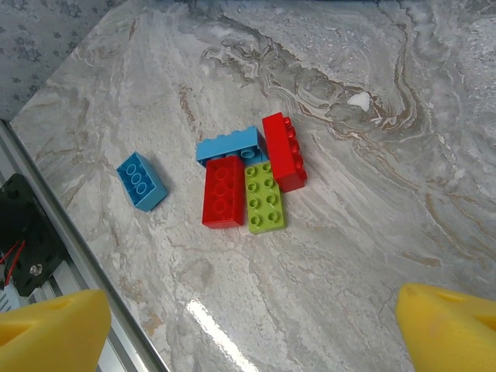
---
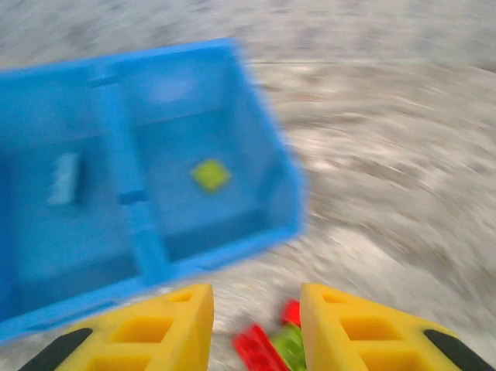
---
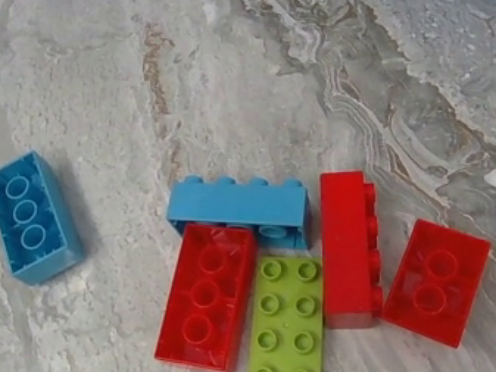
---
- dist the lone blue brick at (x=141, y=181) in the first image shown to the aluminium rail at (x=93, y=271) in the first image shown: 0.114 m.
